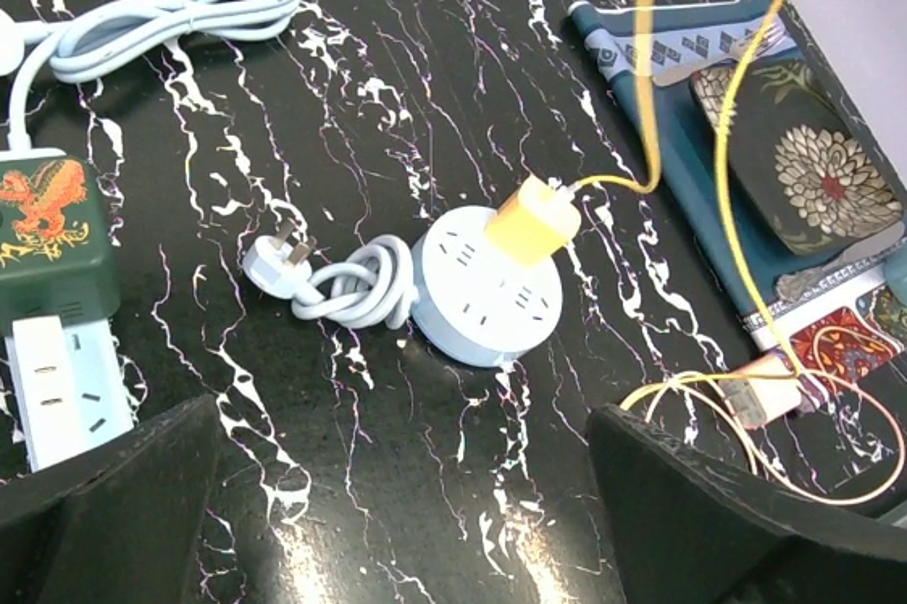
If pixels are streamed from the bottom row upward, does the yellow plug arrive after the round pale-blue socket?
yes
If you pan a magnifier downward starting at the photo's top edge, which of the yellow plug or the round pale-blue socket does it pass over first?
the yellow plug
